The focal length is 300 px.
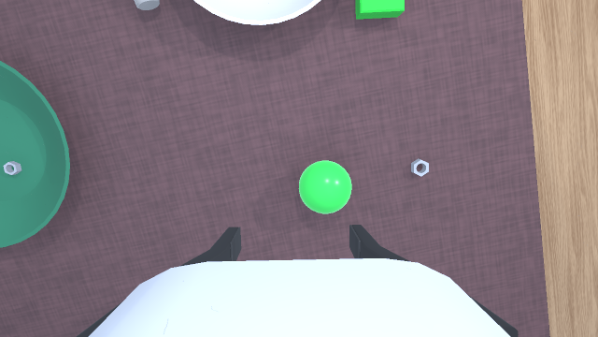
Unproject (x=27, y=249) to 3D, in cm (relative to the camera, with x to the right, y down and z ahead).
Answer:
(-24.2, 7.2, 26.7)

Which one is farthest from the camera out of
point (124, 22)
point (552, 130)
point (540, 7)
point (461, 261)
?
point (552, 130)

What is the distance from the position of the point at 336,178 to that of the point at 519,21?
201mm

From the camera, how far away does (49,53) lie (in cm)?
24.0

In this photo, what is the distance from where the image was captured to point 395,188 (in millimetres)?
268

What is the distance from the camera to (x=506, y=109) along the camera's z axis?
259 mm

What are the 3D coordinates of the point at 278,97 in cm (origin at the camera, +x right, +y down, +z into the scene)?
(-1.7, -5.9, 25.1)

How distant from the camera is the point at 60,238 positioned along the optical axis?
26.6cm

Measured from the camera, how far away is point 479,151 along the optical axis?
26.4cm

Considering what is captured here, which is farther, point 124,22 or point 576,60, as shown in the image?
point 576,60

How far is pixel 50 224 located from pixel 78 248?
3.1 cm

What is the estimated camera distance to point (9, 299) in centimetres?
27.5

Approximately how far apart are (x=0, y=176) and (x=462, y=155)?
39.5cm

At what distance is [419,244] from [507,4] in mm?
215

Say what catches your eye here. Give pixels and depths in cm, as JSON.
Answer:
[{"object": "ball", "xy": [325, 186], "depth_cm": 22.2}, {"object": "nut", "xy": [422, 170], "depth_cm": 26.2}]

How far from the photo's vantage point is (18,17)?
9.25 inches

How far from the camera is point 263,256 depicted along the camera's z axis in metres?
0.28

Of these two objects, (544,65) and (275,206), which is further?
(544,65)
